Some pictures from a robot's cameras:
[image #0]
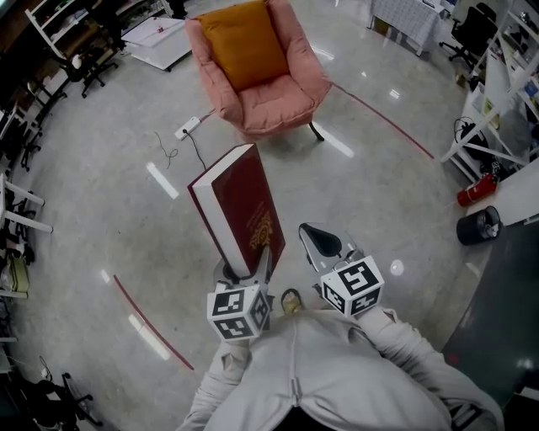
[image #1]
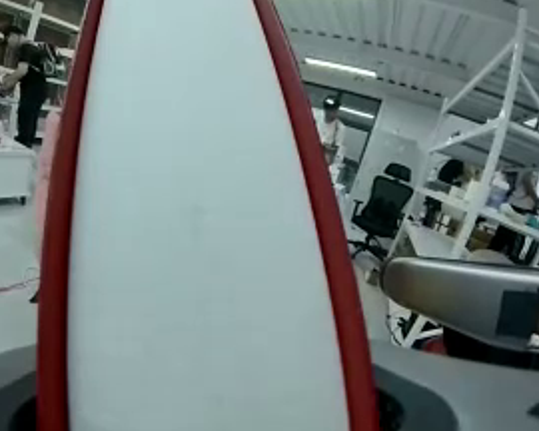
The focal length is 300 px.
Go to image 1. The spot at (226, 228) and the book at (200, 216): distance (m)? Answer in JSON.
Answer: {"answer_m": 0.006}
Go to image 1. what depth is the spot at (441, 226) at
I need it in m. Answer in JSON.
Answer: {"answer_m": 4.848}
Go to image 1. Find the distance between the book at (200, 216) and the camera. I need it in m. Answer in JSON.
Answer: {"answer_m": 0.062}
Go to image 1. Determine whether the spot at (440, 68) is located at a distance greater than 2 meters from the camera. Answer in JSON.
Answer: {"answer": true}
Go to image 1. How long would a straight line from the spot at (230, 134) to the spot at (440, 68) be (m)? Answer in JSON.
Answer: {"answer_m": 5.125}
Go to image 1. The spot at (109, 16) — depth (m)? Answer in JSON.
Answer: {"answer_m": 0.078}
